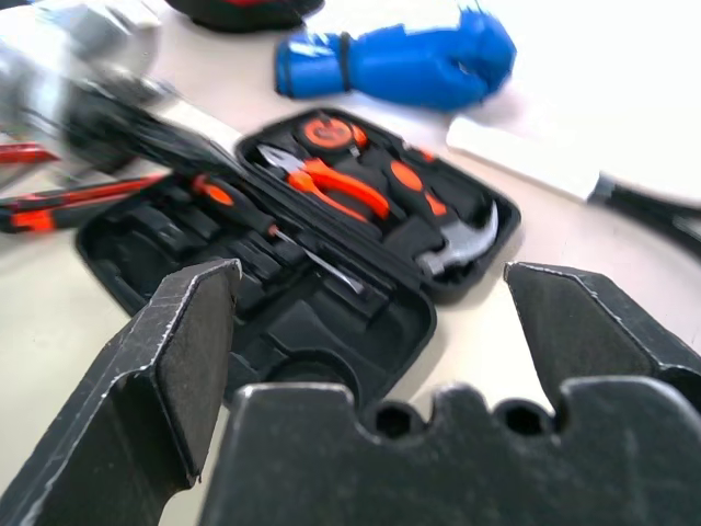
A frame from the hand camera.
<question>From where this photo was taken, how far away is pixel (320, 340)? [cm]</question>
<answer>~26.3cm</answer>
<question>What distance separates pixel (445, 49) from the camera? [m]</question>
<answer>~0.412m</answer>
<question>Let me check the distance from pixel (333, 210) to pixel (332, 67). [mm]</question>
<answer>~190mm</answer>
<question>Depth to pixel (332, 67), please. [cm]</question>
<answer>~43.3cm</answer>
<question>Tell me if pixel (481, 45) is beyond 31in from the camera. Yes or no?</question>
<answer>No</answer>
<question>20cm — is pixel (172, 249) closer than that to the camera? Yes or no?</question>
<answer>No</answer>
